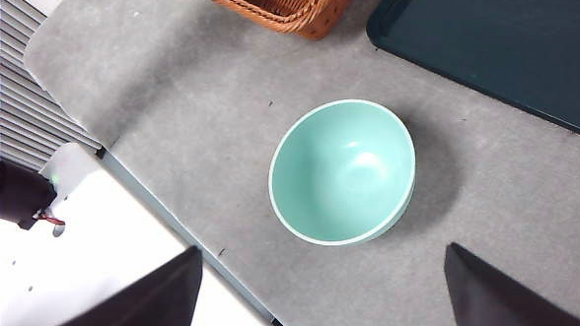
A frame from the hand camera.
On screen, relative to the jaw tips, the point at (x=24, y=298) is lower.
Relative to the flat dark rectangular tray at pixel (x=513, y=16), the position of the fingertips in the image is lower.
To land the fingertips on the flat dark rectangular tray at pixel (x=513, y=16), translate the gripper 16.6 centimeters right, 4.2 centimeters up and 30.4 centimeters forward.
